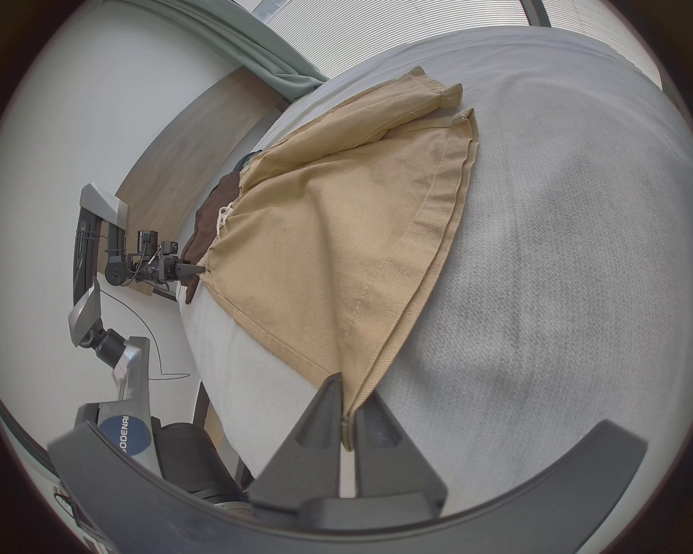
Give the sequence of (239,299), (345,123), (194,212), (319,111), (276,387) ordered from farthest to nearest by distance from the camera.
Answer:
1. (194,212)
2. (319,111)
3. (239,299)
4. (345,123)
5. (276,387)

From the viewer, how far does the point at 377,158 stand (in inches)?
5.93

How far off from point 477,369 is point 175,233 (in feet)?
3.663

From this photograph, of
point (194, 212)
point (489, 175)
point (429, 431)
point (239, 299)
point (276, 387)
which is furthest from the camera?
point (194, 212)

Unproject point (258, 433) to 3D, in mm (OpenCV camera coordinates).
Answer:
(-75, 135, 124)

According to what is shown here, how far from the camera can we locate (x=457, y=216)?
0.306ft

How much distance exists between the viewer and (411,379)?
0.082m

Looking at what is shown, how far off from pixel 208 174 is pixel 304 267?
107.5 cm

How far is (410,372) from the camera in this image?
0.274 ft

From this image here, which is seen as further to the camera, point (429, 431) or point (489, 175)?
point (489, 175)

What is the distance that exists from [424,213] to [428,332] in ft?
0.223

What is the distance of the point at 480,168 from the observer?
0.097 metres

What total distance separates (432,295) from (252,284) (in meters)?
0.173

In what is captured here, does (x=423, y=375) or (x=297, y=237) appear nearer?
(x=423, y=375)

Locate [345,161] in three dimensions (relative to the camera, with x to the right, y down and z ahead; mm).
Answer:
(0, -117, 170)

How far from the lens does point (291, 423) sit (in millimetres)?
111

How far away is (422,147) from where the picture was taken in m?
0.126

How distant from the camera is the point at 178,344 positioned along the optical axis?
2.668ft

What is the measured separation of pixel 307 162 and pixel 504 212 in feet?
0.705

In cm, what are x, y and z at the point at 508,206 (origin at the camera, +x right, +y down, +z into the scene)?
(9.1, -4.0, 8.0)

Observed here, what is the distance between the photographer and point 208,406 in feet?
3.018

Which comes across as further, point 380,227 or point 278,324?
point 278,324

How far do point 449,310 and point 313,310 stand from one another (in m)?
0.088
